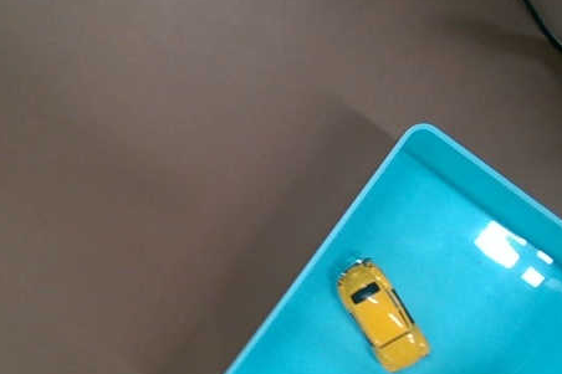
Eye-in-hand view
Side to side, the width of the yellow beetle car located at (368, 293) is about 42 millimeters.
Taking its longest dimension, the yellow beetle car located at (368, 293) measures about 104 millimeters.
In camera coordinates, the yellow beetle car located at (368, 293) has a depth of 422 millimeters.
